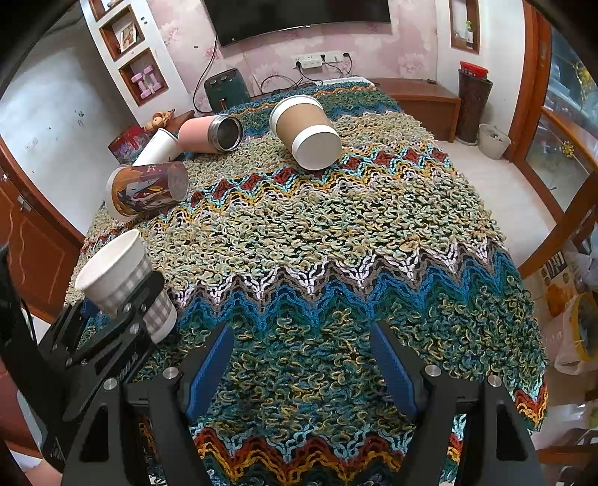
What's the additional depth of the spot at pixel (475, 185) compared with the spot at pixel (425, 373)? A rough figure will do. Say it as you would aloud.

Ninety-three centimetres

Estimate how far from the lens the spot at pixel (141, 123) is. A rough figure will do. Say it as you would aloud.

One hundred thirteen centimetres

Say how far the spot at pixel (283, 310) is from the spot at pixel (200, 306). A rough figure will do. Say it as you would aloud.

Eight centimetres

